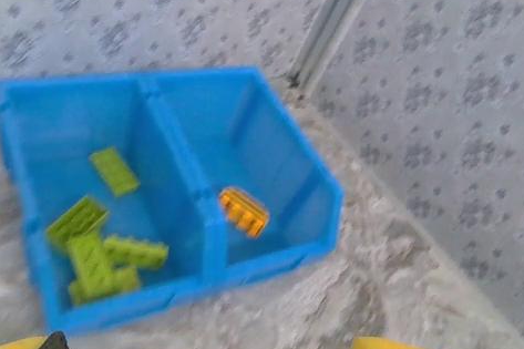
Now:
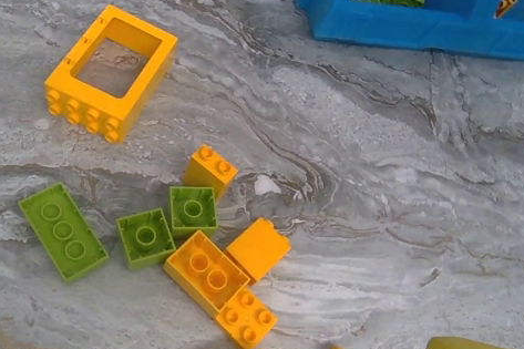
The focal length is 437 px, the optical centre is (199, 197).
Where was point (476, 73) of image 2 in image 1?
[239, 299]
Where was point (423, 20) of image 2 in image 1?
[157, 300]
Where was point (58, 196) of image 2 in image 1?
out of view
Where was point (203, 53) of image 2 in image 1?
out of view
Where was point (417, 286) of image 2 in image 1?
out of view
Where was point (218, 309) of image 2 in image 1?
out of view
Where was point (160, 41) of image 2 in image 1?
out of view
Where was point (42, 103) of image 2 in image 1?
out of view
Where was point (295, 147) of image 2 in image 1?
out of view
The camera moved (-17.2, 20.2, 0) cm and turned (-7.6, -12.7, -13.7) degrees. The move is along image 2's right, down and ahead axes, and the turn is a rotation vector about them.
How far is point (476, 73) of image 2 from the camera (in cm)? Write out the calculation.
Same point in image 1: (239, 299)
Lens distortion: small
Without the rotation = (239, 299) rotated by (7.6, 12.7, 13.7) degrees = (318, 261)
Parallax in y = 261 - 73 = 188 px
Pixels from centre = 261 - 197 = 64 px
Depth = (focal length * move down - pixels from centre * move ahead) / parallax = (437 * 20.2 - 64 * 0) / 188 = (8827.4 - 0) / 188 = 8827.4 / 188 = 47.0 cm
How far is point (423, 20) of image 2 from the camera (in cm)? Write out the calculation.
Same point in image 1: (157, 300)
Lens distortion: small
Without the rotation = (157, 300) rotated by (7.6, 12.7, 13.7) degrees = (237, 239)
Parallax in y = 239 - 20 = 219 px
Pixels from centre = 239 - 197 = 42 px
Depth = (focal length * move down - pixels from centre * move ahead) / parallax = (437 * 20.2 - 42 * 0) / 219 = (8827.4 - 0) / 219 = 8827.4 / 219 = 40.3 cm
